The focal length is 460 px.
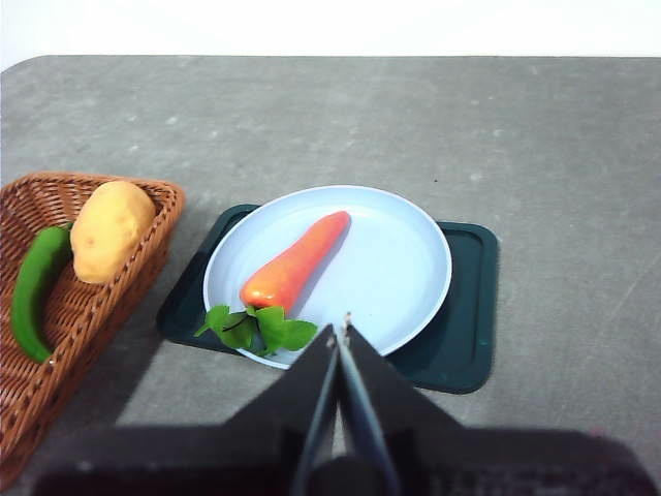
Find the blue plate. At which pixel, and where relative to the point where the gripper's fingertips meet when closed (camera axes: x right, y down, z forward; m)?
(403, 259), offset (0.054, -0.018, 0.273)

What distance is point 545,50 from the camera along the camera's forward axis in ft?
2.088

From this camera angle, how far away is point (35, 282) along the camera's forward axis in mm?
372

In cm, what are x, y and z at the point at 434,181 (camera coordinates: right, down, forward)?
(10.0, -6.8, 48.7)

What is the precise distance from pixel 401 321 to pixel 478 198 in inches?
6.82

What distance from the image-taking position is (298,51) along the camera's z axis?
737mm

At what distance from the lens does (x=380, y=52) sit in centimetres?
70.4

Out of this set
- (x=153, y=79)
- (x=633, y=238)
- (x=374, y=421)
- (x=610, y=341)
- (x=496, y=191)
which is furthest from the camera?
(x=153, y=79)

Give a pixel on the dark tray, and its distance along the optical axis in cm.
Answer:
[470,311], 36.1 cm

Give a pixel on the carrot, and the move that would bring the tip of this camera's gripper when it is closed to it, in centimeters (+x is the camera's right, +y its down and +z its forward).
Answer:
[294, 264], offset (-3.6, -1.6, 24.5)

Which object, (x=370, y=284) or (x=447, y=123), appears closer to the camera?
(x=370, y=284)

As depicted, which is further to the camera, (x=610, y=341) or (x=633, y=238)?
(x=633, y=238)

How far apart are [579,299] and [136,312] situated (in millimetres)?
365

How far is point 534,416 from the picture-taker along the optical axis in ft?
0.999

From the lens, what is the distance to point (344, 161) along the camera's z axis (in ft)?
1.740

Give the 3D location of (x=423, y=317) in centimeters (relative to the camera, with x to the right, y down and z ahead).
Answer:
(6.1, 5.1, 33.4)

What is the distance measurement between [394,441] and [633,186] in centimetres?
47.0

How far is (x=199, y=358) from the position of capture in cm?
36.7

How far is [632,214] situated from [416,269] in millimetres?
205

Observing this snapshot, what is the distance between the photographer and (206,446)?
55mm
